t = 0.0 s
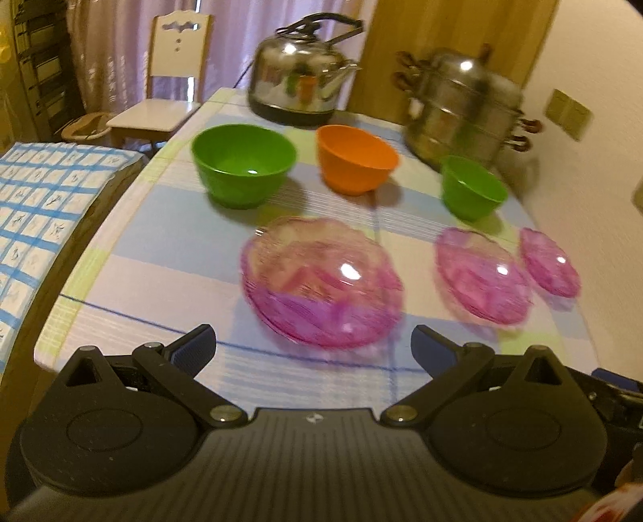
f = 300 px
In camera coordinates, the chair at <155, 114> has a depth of one thousand two hundred eighty-five millimetres.
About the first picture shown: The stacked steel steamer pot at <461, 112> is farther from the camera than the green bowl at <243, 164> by eighty-four millimetres.
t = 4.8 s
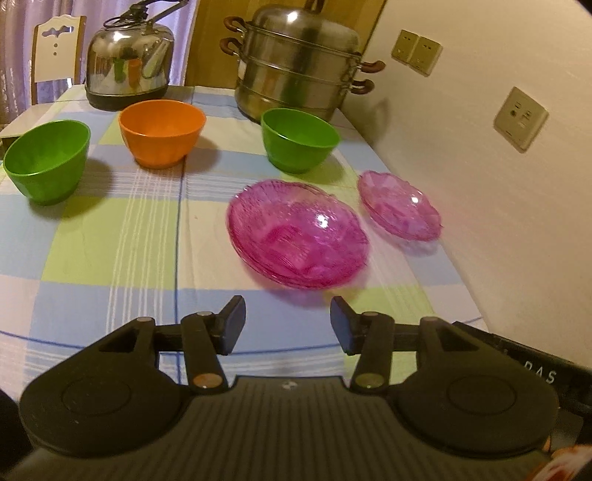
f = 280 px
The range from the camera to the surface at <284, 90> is five hundred thirty-one millimetres.
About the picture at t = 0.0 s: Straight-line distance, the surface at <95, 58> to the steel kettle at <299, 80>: one thousand eight hundred ten millimetres.
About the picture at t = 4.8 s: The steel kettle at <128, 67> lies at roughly four hundred thirty-eight millimetres from the camera.
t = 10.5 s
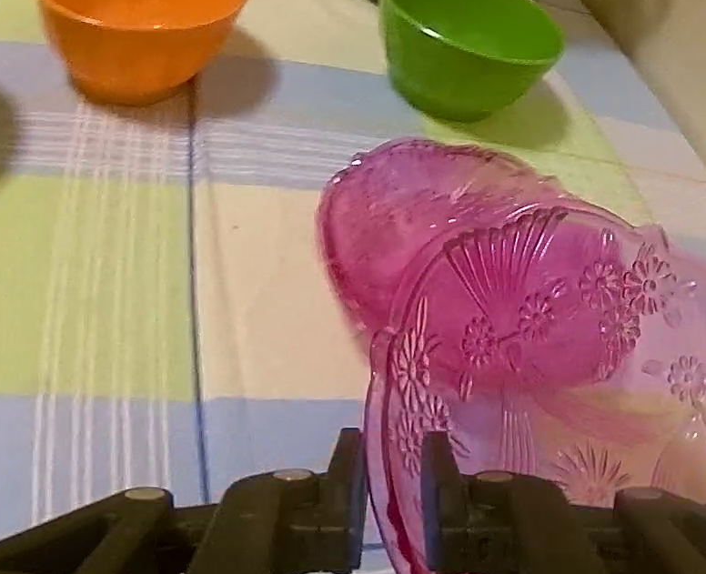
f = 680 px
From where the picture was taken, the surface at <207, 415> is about three hundred six millimetres away.
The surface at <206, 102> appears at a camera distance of four hundred fifty-one millimetres.
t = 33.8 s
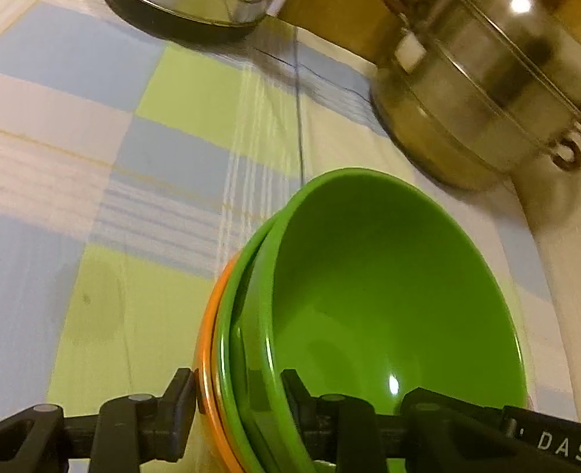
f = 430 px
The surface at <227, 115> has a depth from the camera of four hundred thirty-eight millimetres.
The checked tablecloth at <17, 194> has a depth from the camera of two hundred seventy-four millimetres.
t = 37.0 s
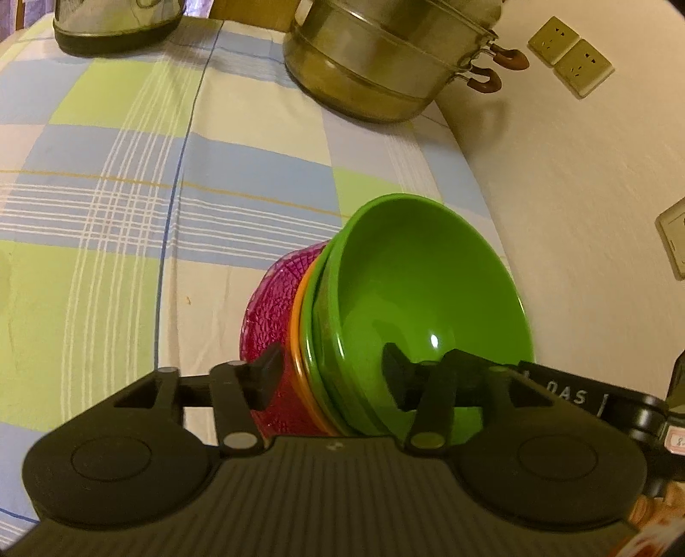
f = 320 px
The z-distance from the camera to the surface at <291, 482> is forty-nine millimetres.
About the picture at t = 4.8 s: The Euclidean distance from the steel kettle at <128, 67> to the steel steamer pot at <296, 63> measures three hundred sixty-four millimetres.
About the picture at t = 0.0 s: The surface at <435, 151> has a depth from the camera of six hundred eighteen millimetres.
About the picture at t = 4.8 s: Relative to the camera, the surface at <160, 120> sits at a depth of four hundred thirty-six millimetres.
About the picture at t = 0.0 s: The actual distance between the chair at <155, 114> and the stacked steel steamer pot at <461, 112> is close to one thousand four hundred twenty-eight millimetres.
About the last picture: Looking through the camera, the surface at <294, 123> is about three hundred seventy millimetres away.
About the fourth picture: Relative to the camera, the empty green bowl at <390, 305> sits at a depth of two hundred fifteen millimetres.
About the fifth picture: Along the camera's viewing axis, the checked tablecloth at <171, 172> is two hundred sixty-eight millimetres out.
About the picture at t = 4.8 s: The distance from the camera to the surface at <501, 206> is three hundred sixty-one millimetres.
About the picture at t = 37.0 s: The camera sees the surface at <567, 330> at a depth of three hundred fifty-four millimetres.
